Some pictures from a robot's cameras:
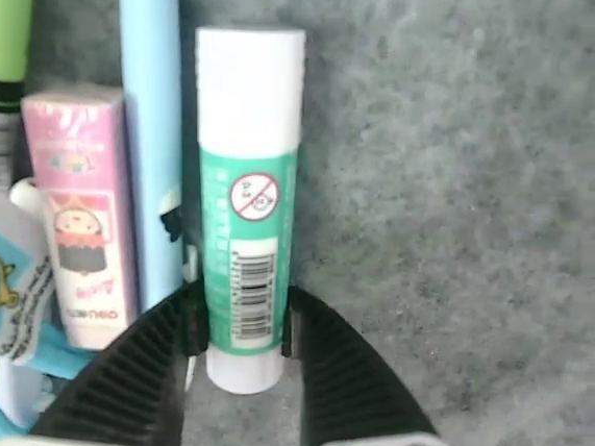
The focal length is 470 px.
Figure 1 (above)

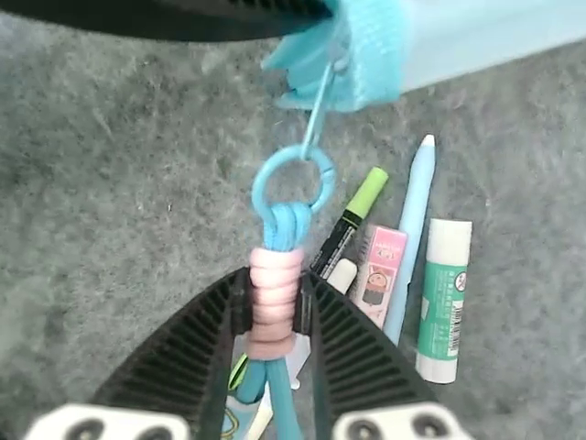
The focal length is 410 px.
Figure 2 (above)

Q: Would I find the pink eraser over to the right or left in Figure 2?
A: Right.
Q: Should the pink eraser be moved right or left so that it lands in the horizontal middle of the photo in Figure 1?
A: Right.
